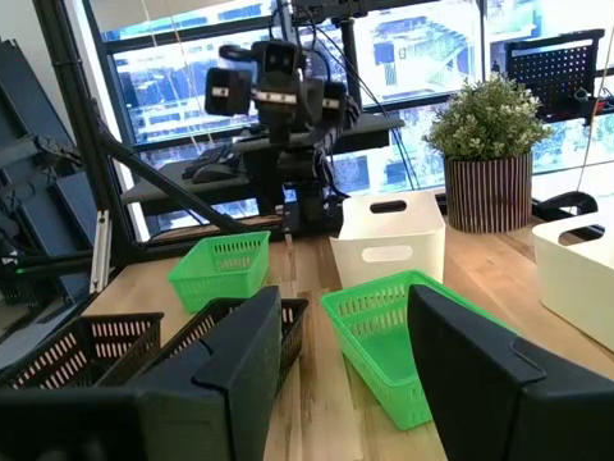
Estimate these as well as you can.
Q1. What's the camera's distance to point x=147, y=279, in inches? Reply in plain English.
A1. The camera depth at point x=147, y=279 is 27.6 inches.

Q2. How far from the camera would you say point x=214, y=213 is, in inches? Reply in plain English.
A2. The camera depth at point x=214, y=213 is 31.0 inches.

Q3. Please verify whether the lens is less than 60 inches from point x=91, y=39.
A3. no

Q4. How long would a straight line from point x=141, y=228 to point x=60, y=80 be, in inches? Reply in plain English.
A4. Between point x=141, y=228 and point x=60, y=80, the distance is 13.2 inches.

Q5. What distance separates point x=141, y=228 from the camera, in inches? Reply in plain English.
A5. As far as I can tell, point x=141, y=228 is 35.6 inches from the camera.

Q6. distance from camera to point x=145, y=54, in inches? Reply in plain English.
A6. Point x=145, y=54 has a depth from the camera of 118.9 inches.

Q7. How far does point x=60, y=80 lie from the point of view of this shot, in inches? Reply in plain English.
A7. Point x=60, y=80 is at a depth of 26.5 inches.

